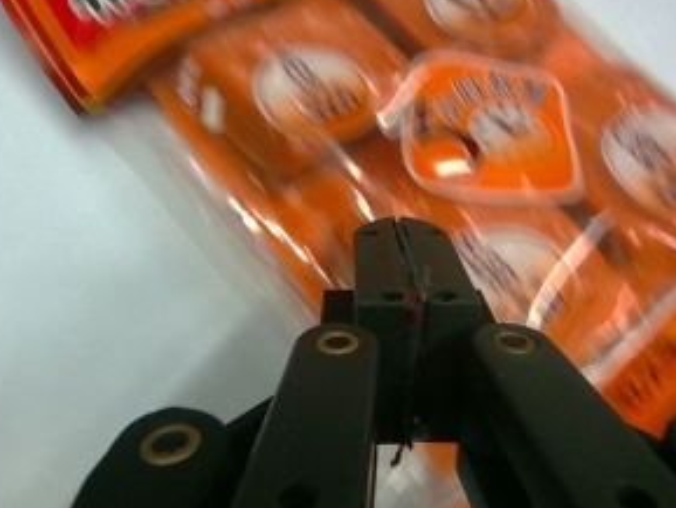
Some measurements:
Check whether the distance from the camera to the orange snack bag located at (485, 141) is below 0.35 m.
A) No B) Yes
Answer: B)
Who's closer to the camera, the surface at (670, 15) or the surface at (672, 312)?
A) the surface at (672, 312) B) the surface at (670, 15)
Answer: A)
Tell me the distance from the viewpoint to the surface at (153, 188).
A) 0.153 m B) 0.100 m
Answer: A)
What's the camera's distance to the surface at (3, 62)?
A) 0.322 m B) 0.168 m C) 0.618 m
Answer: B)
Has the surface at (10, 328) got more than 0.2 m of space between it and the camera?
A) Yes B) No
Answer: B)
